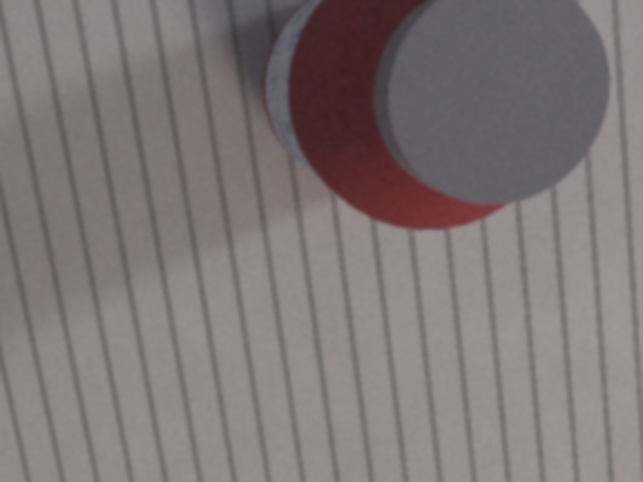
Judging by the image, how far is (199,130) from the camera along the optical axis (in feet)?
0.947

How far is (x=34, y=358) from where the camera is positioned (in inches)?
11.50

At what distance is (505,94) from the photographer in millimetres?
155

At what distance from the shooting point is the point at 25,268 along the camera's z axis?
0.288 m

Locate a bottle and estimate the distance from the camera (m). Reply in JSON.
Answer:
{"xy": [443, 85], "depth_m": 0.154}

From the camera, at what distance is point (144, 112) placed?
286 millimetres

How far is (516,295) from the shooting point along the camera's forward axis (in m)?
0.304
